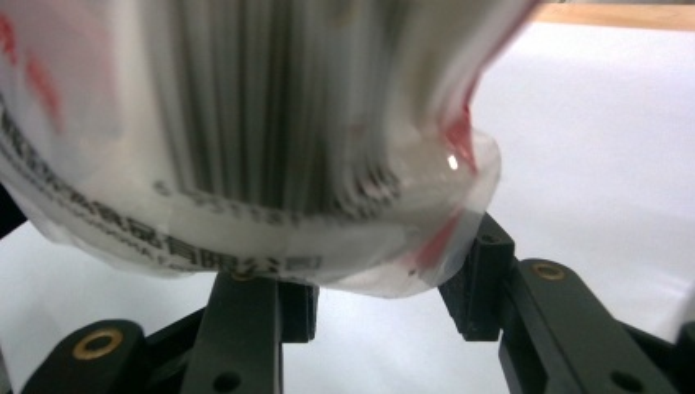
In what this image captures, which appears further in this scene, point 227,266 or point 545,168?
point 545,168

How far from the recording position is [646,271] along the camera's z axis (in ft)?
0.576

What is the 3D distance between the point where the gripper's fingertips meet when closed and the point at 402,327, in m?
0.102

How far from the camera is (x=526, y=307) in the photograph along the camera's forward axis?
64 mm

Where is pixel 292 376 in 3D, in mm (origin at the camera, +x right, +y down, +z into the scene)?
(-29, 95, 188)

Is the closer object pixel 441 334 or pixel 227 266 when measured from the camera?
pixel 227 266

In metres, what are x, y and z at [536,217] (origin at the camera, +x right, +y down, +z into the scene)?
(0.113, 0.012, 0.212)

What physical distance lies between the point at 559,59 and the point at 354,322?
27.8cm

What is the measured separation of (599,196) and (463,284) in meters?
0.180

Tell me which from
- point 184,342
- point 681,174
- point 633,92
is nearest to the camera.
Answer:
point 184,342

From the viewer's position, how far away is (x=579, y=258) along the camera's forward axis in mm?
189

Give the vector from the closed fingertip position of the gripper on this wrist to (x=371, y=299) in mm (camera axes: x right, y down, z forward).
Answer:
(5, 53, 93)

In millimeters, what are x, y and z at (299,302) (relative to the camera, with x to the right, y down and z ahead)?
(-10, 23, 77)

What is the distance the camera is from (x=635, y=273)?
0.578 ft

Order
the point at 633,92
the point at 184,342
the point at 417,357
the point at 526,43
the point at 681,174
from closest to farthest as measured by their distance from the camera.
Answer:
1. the point at 184,342
2. the point at 417,357
3. the point at 681,174
4. the point at 633,92
5. the point at 526,43

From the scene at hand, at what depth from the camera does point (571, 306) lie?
0.061m

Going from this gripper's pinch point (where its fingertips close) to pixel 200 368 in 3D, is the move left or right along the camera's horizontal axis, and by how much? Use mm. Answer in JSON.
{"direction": "left", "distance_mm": 29}

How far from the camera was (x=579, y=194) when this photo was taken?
21.4 centimetres

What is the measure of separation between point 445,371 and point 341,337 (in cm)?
5.6

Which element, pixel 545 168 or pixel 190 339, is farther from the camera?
pixel 545 168

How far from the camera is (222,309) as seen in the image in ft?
0.204

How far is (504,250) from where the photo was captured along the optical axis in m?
0.074

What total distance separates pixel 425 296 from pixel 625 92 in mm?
215

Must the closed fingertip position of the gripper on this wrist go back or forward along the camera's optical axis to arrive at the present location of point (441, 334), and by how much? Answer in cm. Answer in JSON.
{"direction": "forward", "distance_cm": 7.0}

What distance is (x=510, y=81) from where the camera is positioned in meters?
0.301

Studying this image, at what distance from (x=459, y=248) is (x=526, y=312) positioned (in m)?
0.019

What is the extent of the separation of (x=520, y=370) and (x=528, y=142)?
0.222 metres
